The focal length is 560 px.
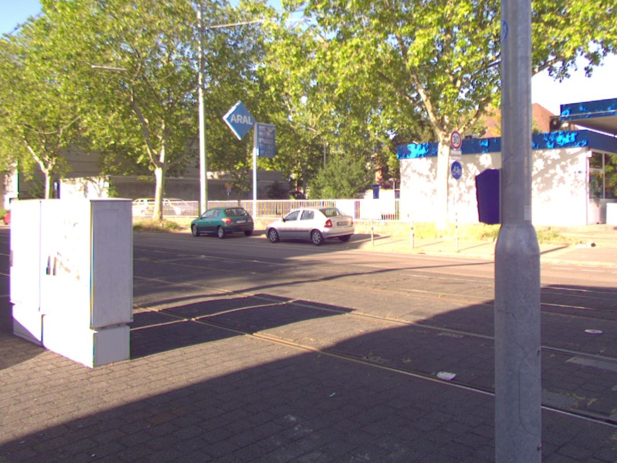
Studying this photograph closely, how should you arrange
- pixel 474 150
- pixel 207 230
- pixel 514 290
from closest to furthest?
pixel 514 290
pixel 474 150
pixel 207 230

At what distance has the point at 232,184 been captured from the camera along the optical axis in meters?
51.8

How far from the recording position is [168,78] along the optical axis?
105 ft

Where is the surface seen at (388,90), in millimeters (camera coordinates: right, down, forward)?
(3399, -5734, 23019)

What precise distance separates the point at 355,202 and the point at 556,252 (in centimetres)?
1638

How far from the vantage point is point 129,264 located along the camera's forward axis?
16.7 feet

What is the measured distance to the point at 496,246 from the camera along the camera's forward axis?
59.3ft

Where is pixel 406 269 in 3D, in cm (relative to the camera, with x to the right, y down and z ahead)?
(202, 77, 1141)

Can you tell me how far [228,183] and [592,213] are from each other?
125 feet

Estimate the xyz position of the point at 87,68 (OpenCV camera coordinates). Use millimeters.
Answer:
(-11029, -7992, 29059)

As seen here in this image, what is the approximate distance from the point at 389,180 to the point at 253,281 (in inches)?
2475

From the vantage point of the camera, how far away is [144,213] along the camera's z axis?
4050 centimetres

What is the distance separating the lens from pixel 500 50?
1743 millimetres

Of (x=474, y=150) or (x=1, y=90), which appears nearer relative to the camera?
(x=474, y=150)

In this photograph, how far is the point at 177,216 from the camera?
37.2 meters

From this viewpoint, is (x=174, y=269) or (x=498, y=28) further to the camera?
(x=174, y=269)

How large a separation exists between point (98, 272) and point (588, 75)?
768 inches

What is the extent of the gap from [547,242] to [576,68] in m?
6.97

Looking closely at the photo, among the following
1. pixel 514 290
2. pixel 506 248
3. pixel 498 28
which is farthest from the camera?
pixel 506 248

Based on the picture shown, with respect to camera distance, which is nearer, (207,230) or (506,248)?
(506,248)

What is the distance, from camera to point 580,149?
21.6 m

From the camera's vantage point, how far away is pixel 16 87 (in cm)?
4055

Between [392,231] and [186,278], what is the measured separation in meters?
14.4
